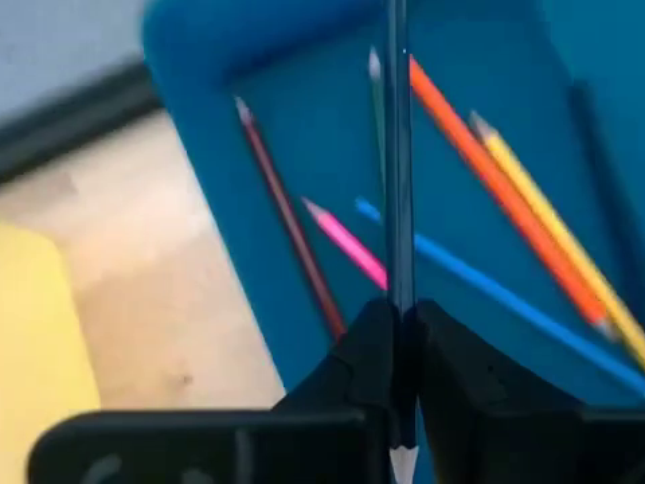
depth of point 46,74
I need it in millimeters. Leave out the unit. 229
depth of point 75,409
I need it in millimeters. Leave out the unit. 199
depth of point 527,379
I need it in millimeters. Leave out the unit. 63
depth of point 128,26
I need it in millimeters. Leave out the unit. 232
depth of point 98,402
I need it in millimeters. Leave out the unit. 213
